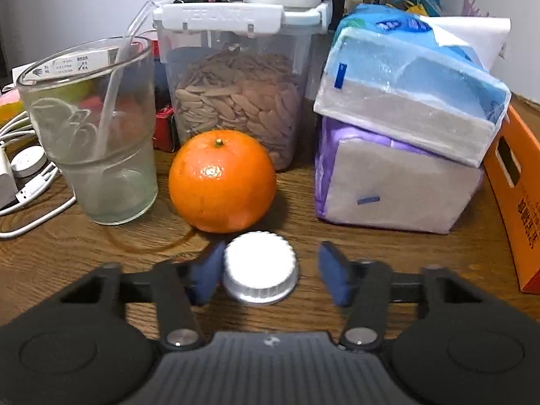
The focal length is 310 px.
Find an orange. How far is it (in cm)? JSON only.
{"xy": [223, 181], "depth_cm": 16.2}
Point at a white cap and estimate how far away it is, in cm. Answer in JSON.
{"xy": [262, 272], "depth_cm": 15.0}
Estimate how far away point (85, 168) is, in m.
0.156
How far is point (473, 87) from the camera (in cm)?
12.7
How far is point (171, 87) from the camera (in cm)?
21.4
